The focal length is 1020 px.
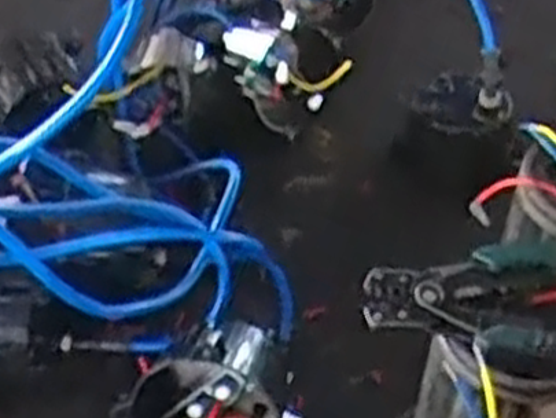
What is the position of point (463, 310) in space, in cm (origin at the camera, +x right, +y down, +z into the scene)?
(9.8, 5.4, 53.8)

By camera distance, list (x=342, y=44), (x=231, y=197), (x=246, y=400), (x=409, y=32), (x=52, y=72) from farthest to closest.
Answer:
(x=409, y=32) → (x=342, y=44) → (x=52, y=72) → (x=231, y=197) → (x=246, y=400)

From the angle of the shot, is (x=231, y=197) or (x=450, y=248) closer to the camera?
(x=231, y=197)

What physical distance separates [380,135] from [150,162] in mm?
193

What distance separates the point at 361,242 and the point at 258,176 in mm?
106

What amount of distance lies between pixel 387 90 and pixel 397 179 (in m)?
0.076

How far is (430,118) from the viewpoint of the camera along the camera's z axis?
84.8 centimetres

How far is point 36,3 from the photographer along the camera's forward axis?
1035 mm

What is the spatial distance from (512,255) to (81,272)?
352mm

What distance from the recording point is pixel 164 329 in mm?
742

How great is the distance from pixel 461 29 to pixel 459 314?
51.4 centimetres

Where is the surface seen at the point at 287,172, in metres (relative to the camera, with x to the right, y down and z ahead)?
(0.009, -0.032, 0.885)

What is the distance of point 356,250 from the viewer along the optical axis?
2.887ft

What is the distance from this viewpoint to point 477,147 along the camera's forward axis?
0.832 meters

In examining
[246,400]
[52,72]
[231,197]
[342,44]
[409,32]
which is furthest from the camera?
[409,32]

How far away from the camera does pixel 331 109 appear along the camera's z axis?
858 millimetres

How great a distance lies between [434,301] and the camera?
1.772 ft

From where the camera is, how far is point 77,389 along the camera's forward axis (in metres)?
0.701

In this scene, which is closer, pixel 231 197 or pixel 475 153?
pixel 231 197

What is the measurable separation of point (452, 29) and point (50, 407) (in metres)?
0.533

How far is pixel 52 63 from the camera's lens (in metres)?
0.829

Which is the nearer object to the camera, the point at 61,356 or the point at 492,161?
the point at 61,356

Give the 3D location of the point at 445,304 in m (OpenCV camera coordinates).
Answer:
(0.089, 0.051, 0.540)
